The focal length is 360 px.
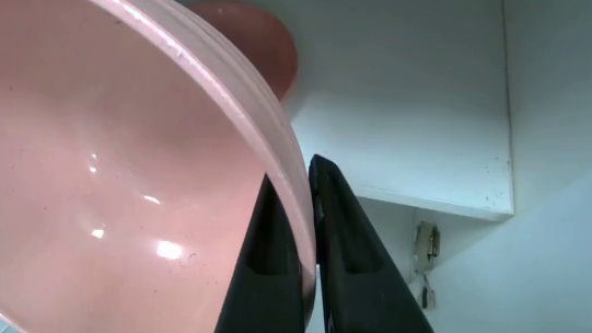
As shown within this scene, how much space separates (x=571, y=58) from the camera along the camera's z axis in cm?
21.3

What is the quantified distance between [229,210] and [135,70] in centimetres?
6.3

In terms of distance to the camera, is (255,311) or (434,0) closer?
(255,311)

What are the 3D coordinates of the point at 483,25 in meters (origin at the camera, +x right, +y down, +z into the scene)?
(0.159, -0.120, 0.313)

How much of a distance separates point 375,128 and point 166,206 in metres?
0.181

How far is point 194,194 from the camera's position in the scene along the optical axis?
149 millimetres

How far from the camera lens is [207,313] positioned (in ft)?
0.456

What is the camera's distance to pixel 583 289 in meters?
0.181

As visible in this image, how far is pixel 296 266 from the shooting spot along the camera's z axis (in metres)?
0.079

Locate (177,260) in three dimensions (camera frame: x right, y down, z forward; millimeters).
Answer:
(-52, 41, 152)

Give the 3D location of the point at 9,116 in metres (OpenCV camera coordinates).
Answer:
(-0.107, -0.019, 0.126)

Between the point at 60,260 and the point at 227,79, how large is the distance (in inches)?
5.09

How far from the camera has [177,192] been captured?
0.495 ft

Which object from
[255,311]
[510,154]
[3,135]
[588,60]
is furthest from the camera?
[510,154]

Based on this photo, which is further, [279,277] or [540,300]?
[540,300]

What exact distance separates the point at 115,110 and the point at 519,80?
0.276 m

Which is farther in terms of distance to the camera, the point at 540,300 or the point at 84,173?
the point at 540,300

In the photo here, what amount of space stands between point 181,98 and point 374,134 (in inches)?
7.22

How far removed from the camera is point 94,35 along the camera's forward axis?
0.360ft

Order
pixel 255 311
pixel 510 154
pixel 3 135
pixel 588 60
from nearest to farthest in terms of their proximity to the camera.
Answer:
pixel 255 311 → pixel 3 135 → pixel 588 60 → pixel 510 154

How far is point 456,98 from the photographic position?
0.940 ft

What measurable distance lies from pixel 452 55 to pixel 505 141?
0.085m

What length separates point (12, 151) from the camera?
0.430ft
